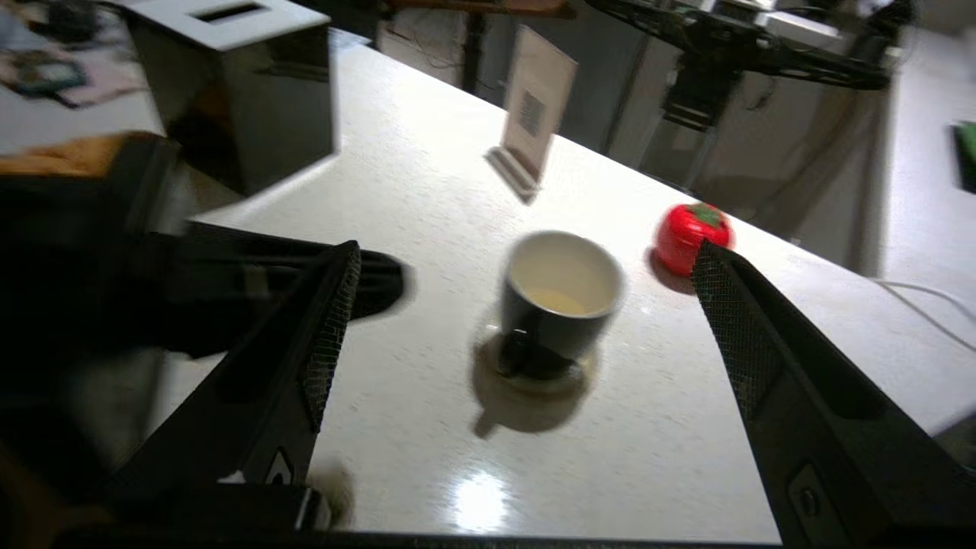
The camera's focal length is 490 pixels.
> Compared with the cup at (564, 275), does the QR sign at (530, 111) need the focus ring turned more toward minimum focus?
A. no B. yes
A
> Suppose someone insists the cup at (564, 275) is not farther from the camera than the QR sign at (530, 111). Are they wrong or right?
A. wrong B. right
B
